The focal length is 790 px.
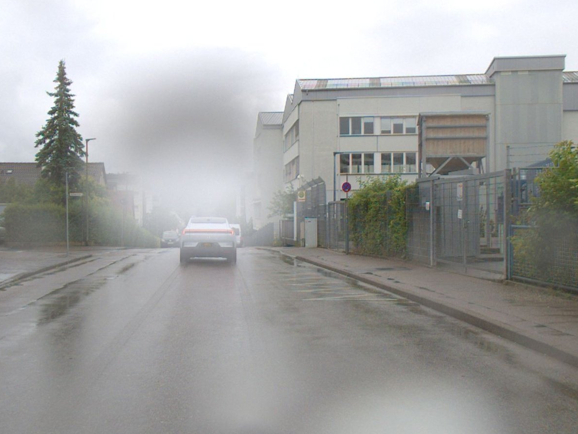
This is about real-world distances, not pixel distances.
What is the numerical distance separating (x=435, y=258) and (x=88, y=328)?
495 inches

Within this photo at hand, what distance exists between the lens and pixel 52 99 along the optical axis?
4909 centimetres

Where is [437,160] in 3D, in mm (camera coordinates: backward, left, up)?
(-29871, -5555, 2032)

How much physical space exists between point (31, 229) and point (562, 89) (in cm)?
4810

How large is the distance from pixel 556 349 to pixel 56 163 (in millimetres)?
43605

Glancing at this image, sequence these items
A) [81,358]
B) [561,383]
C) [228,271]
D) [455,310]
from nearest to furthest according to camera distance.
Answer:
[561,383], [81,358], [455,310], [228,271]

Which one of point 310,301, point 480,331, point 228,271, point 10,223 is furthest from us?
point 10,223

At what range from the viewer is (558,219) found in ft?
45.3

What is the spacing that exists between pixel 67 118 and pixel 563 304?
42214 millimetres

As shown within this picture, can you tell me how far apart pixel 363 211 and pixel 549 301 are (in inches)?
703

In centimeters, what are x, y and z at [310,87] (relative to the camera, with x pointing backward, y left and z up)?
(-7365, -194, 1147)

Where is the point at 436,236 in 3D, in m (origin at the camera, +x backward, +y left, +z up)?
(-21.45, -3.94, -0.49)

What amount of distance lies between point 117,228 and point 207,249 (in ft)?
110

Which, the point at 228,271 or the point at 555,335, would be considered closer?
the point at 555,335

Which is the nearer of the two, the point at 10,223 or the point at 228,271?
the point at 228,271

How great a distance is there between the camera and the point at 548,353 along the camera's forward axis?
9.03 m

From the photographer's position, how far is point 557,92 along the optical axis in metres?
70.4

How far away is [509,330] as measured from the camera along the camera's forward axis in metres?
10.1

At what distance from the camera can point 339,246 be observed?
3645 centimetres

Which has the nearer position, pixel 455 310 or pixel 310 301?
pixel 455 310

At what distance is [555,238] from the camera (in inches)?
566

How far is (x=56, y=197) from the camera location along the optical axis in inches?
1844

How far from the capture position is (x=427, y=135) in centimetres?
2945
